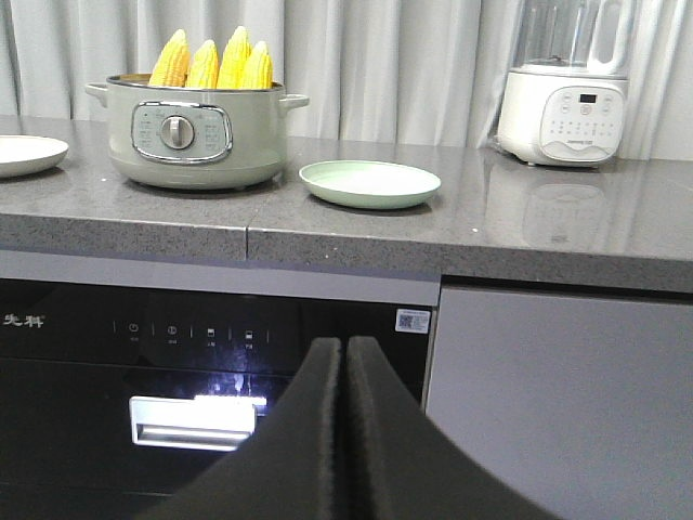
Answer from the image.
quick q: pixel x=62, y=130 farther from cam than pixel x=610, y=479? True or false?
true
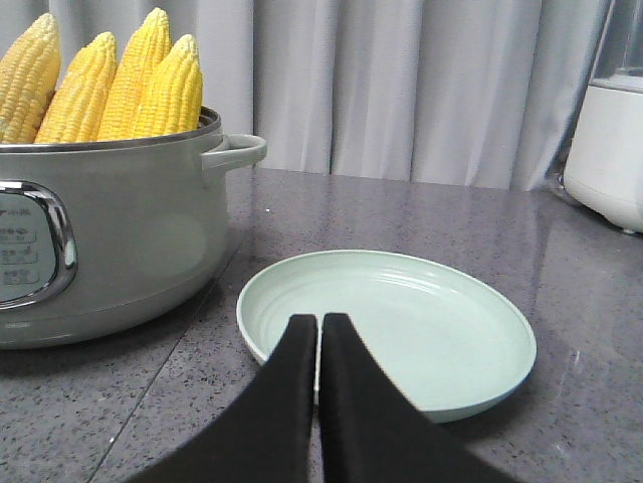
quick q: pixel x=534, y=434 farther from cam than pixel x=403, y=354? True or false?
false
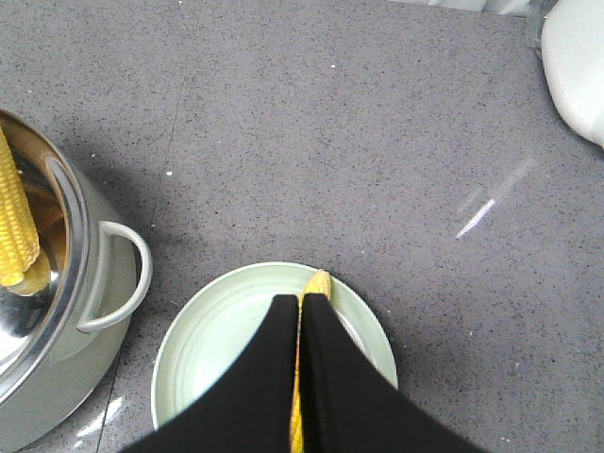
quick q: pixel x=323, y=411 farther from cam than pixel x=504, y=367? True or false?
false
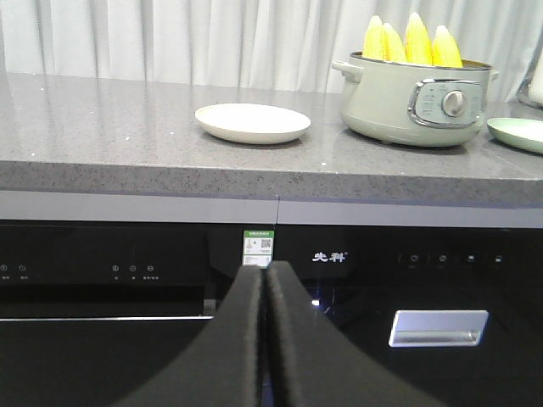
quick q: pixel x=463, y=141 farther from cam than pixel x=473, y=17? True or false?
false
